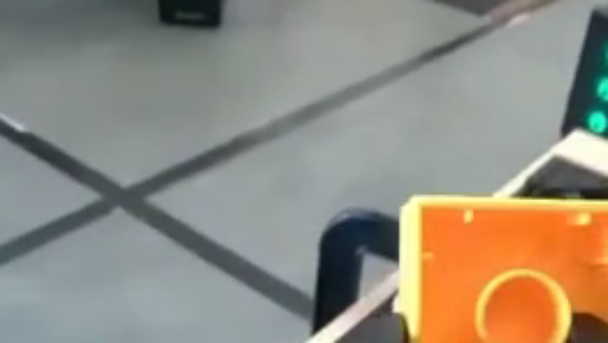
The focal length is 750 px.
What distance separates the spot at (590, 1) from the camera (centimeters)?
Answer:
382.3
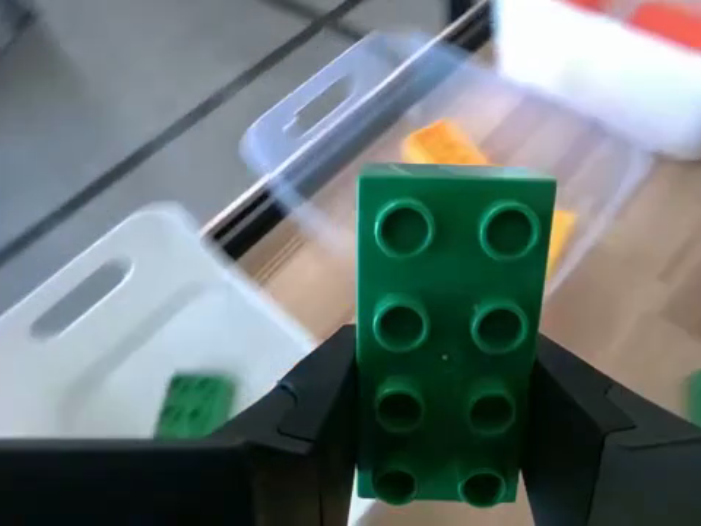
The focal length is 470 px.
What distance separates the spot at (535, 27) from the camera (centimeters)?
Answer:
32.8
